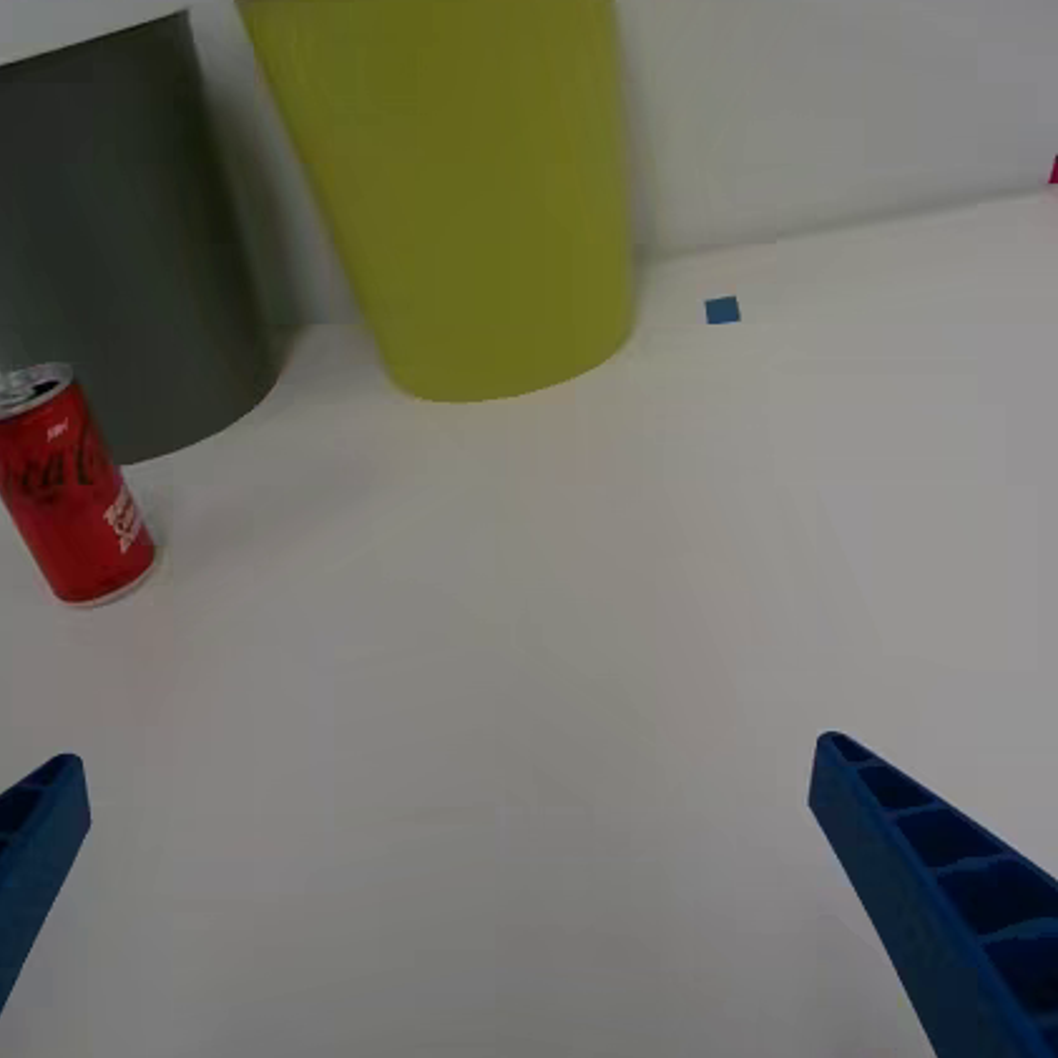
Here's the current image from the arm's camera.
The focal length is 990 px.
Based on the photo, the length of the can is estimated at 11 cm.
Of the gray bin at (89, 234) and the can, the camera is closer to the can.
From the image, the width of the can is estimated at 5 cm.
The range from the camera to the light green bin at (471, 144) is 47 cm.
